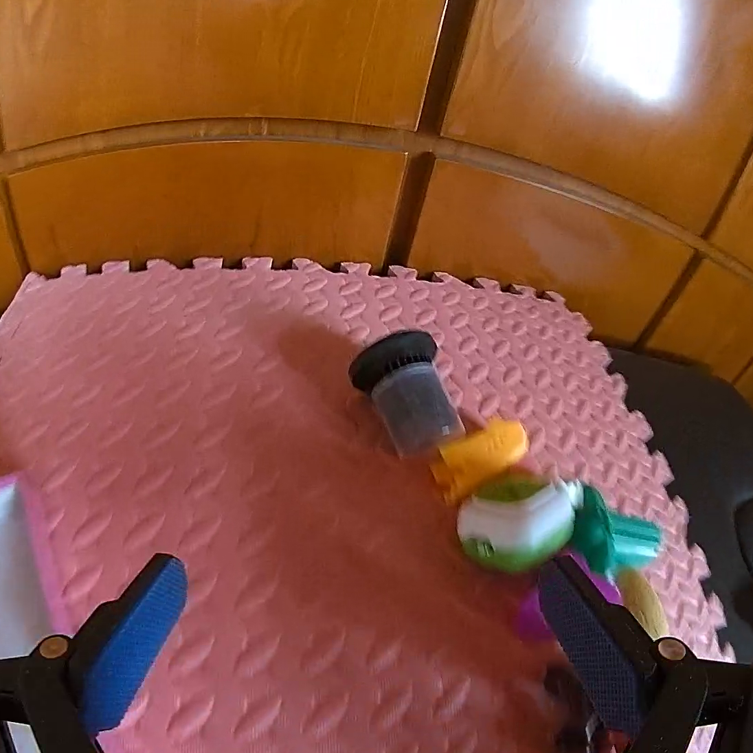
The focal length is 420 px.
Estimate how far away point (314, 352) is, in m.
0.296
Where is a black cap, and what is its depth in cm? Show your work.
Position in the image: (397, 351)
Endpoints: (350, 379), (431, 336)
Span in pixels = sqrt((431 - 350)**2 + (379 - 336)**2) = 92 px
Physical span ~ 5.5 cm
Distance from the camera = focal length * physical span / span in pixels = 420 * 5.5 / 92 = 25.1 cm
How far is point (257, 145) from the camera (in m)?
0.271
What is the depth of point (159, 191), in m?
0.285
